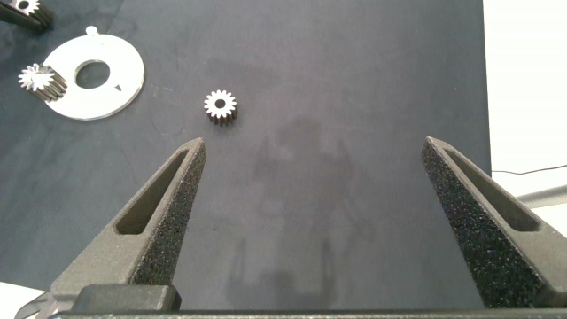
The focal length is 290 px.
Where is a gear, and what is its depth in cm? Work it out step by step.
Location: (221, 109)
Edge pixels: (215, 92), (227, 123)
Apparent size = sqrt((227 - 215)**2 + (123 - 92)**2) = 33 px
Physical size ~ 4.5 cm
Distance = focal length * physical size / apparent size = 290 * 4.5 / 33 = 39.5 cm
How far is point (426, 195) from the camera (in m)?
0.391
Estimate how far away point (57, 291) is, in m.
0.065
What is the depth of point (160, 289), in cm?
6.5
